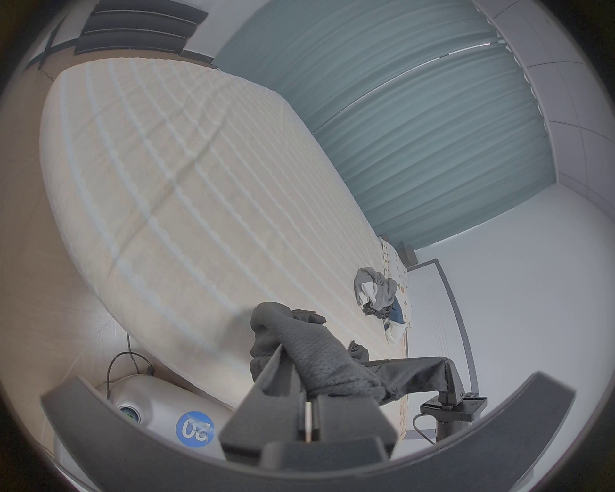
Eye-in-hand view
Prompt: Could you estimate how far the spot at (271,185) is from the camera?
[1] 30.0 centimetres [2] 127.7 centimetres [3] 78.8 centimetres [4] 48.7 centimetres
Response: 4

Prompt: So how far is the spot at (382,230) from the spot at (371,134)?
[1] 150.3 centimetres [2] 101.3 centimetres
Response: 2

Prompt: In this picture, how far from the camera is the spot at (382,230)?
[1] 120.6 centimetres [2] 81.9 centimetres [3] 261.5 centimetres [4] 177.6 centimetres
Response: 4

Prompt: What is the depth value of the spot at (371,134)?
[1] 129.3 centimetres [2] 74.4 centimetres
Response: 1

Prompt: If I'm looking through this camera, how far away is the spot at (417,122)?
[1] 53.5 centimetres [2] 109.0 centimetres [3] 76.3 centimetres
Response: 2

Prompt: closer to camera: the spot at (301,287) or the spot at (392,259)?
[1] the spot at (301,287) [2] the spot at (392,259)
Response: 1

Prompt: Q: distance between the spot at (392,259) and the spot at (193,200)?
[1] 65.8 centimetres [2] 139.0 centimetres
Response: 2

